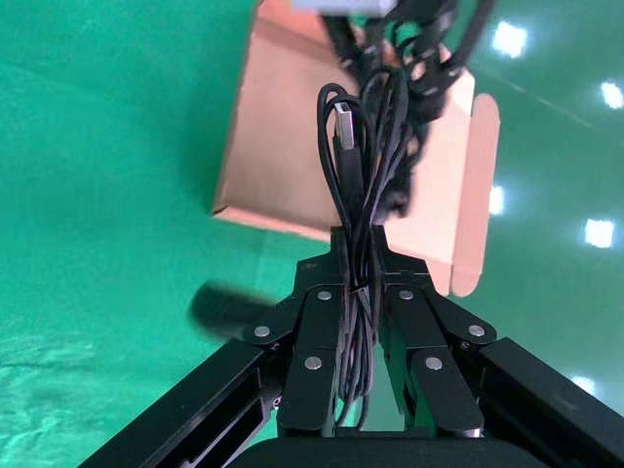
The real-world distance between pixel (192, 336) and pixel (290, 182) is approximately 194 millimetres.
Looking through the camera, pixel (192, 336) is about 440 millimetres away.
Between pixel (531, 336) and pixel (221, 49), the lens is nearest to pixel (221, 49).
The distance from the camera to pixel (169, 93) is 440 millimetres.
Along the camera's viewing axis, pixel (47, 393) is 386 millimetres out.
